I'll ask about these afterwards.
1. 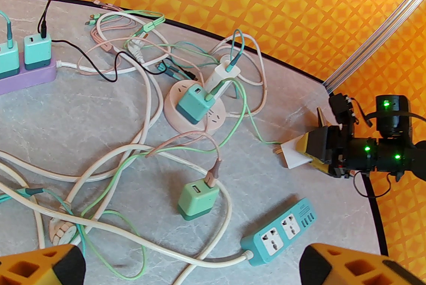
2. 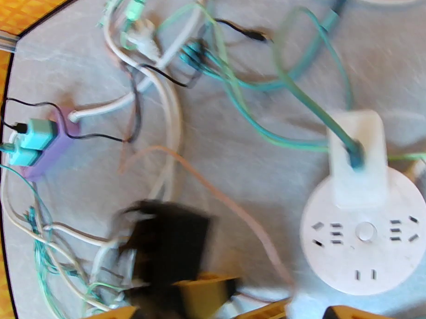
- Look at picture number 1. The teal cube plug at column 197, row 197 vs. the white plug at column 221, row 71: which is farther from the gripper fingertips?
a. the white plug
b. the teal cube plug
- a
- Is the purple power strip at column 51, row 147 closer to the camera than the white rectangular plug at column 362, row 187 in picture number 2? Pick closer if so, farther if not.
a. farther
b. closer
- a
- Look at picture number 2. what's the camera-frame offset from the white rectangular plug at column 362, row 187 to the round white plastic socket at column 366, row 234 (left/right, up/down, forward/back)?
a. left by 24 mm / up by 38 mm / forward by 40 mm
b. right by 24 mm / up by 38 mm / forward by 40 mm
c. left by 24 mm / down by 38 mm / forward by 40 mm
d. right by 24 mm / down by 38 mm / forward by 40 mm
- d
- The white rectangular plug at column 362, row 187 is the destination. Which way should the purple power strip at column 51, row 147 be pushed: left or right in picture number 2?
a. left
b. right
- b
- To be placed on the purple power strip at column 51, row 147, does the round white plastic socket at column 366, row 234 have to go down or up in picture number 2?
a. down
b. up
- b
